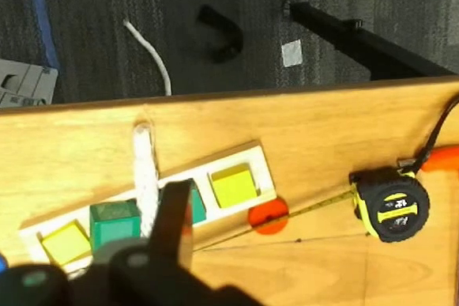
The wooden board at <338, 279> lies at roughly 56.6 centimetres from the camera.
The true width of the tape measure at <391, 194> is 6.5 centimetres.
